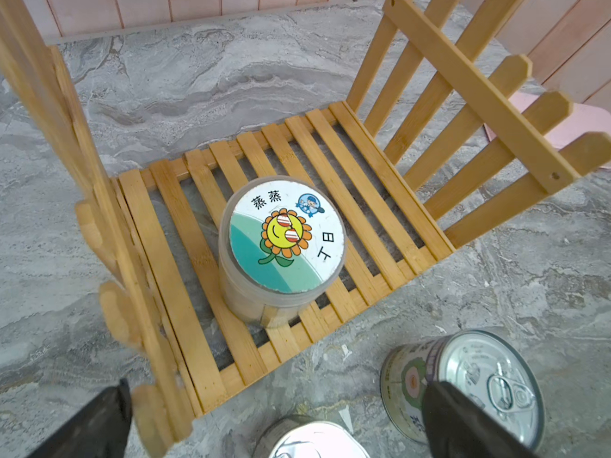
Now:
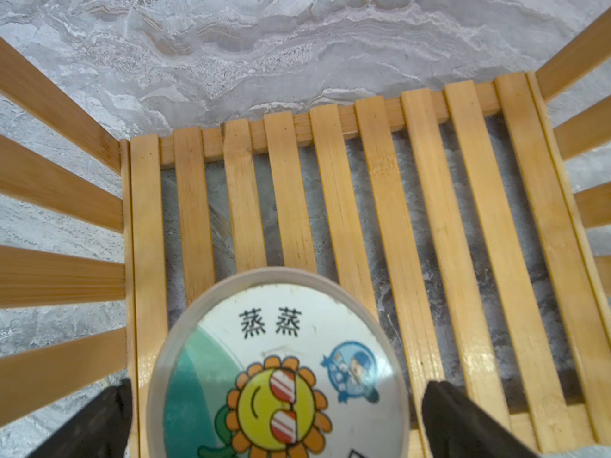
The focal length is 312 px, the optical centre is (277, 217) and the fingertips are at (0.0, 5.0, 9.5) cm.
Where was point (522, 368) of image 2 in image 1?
[394, 240]
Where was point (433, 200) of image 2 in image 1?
[321, 169]
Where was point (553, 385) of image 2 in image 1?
[409, 240]
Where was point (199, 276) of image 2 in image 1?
[198, 250]
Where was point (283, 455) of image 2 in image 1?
[296, 246]
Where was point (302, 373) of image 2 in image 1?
[289, 213]
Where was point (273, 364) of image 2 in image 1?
[275, 214]
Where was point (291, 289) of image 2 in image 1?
[269, 183]
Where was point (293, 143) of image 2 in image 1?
[233, 157]
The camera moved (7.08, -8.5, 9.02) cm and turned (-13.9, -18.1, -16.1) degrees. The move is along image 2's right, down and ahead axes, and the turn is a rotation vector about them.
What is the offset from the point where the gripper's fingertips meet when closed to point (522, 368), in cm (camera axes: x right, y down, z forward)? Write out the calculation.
In image 1: (394, 240)
Lens distortion: small
Without the rotation = (394, 240) rotated by (13.9, 18.1, 16.1) degrees = (522, 215)
Disparity in y = 215 - 368 = -153 px
Pixels from centre = 215 - 217 = -2 px
Depth = (focal length * move down - pixels from centre * move ahead) / disparity = (312 * (-8.5) - (-2) * 9.02) / (-153) = (-2652 - (-18.04)) / (-153) = -2633.96 / (-153) = 17.2 cm
Right of the camera ~ 13.6 cm
Down from the camera ~ 7.8 cm
Offset = (right, down, depth) - fingertips = (13.6, 7.8, 17.2) - (0.0, 5.0, 9.5) = (13.6, 2.8, 7.7) cm
Between the fingers? no
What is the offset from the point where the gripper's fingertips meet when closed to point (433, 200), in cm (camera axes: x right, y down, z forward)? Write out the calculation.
In image 1: (321, 169)
Lens distortion: small
Without the rotation = (321, 169) rotated by (13.9, 18.1, 16.1) degrees = (463, 110)
Disparity in y = 110 - 200 = -90 px
Pixels from centre = 110 - 217 = -107 px
Depth = (focal length * move down - pixels from centre * move ahead) / disparity = (312 * (-8.5) - (-107) * 9.02) / (-90) = (-2652 - (-965.14)) / (-90) = -1686.86 / (-90) = 18.7 cm
Right of the camera = (x - centre x) * depth / focal length = (433 - 277) * 18.7 / 312 = 9.3 cm
Down from the camera = (y - centre y) * depth / focal length = (200 - 217) * 18.7 / 312 = -1.0 cm
Offset = (right, down, depth) - fingertips = (9.3, -1.0, 18.7) - (0.0, 5.0, 9.5) = (9.3, -6.0, 9.2) cm
Between the fingers? no
